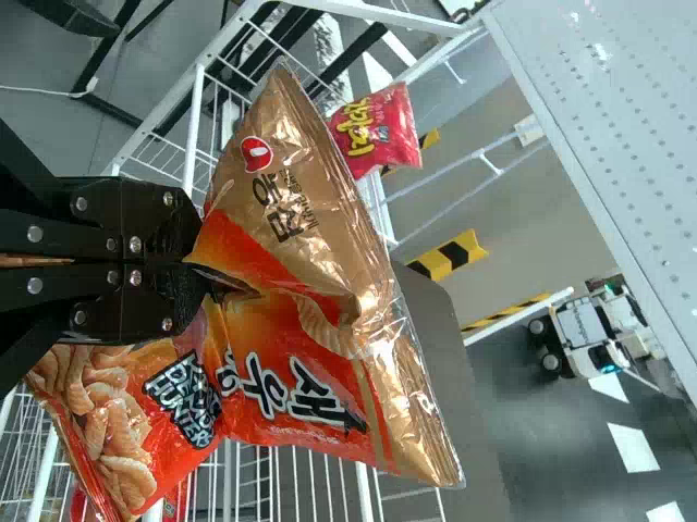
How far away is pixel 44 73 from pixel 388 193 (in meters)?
1.451

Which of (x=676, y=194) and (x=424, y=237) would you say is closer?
(x=676, y=194)

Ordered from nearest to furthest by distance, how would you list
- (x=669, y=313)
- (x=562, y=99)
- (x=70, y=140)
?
(x=669, y=313) → (x=562, y=99) → (x=70, y=140)

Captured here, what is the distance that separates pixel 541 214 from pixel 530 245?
0.192 metres

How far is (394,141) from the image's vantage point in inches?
23.76

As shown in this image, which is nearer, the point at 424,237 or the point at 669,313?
the point at 669,313

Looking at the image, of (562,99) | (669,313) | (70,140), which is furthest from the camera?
(70,140)

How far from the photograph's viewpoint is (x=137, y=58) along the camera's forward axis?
1.870 m

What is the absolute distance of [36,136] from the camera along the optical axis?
1.406 metres

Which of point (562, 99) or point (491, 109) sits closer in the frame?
point (562, 99)

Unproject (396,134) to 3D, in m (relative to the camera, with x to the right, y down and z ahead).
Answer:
(0.062, -0.176, 0.608)

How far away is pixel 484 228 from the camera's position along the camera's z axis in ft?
5.497

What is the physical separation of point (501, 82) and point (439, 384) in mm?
1427

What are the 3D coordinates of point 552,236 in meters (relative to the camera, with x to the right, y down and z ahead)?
(0.776, -0.086, 1.665)

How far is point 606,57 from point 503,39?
15.4 cm

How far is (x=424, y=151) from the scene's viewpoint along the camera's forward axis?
205.8 cm

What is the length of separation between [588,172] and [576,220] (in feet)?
4.237

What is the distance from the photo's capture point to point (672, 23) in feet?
1.441

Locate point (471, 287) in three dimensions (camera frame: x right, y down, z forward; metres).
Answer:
(0.533, 0.133, 1.947)

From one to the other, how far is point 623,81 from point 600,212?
0.154 metres

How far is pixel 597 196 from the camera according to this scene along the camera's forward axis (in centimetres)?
42.9

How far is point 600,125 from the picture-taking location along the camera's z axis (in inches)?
17.84

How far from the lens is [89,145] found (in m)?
1.530
